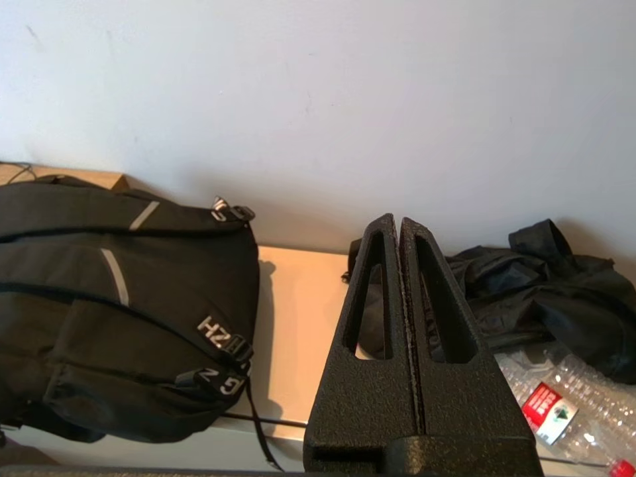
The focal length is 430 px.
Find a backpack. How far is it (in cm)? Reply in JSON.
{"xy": [91, 297], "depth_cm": 48.6}
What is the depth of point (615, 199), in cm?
67.6
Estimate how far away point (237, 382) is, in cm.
51.8
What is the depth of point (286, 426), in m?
0.625
